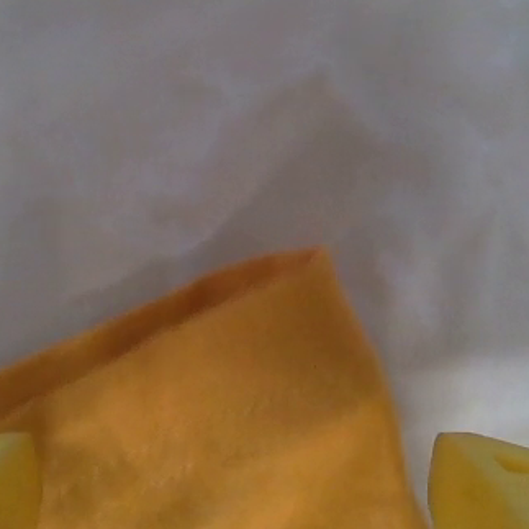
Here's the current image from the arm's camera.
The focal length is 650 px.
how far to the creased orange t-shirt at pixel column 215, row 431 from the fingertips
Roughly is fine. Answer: The fingertips are 1 centimetre from the creased orange t-shirt.
